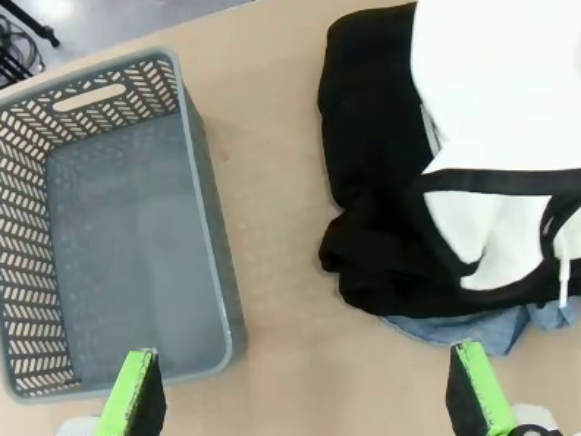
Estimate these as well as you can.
Query: Camera distance of pixel (219, 285)?
(A) 65 centimeters
(B) 42 centimeters
(C) 27 centimeters
Result: B
Query: does pixel (212, 429) sit further than 100 centimeters away from the lens
(A) Yes
(B) No
Result: B
Query: What depth would a depth sensor at the camera report for pixel (248, 137)?
(A) 127 centimeters
(B) 26 centimeters
(C) 58 centimeters
(D) 12 centimeters
Result: C
Query: What's the range from the camera to pixel (74, 207)?
(A) 58 centimeters
(B) 33 centimeters
Result: A
